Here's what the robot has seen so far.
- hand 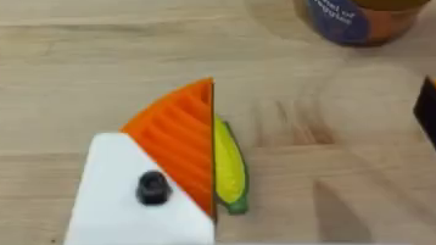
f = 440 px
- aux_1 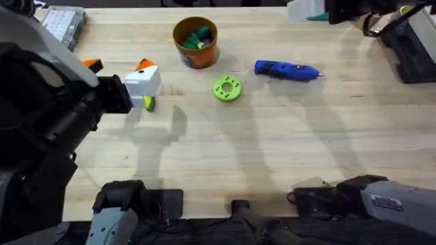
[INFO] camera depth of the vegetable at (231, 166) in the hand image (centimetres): 37.4
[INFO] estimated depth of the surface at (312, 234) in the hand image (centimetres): 38.4
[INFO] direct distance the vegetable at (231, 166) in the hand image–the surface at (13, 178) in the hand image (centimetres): 19.2
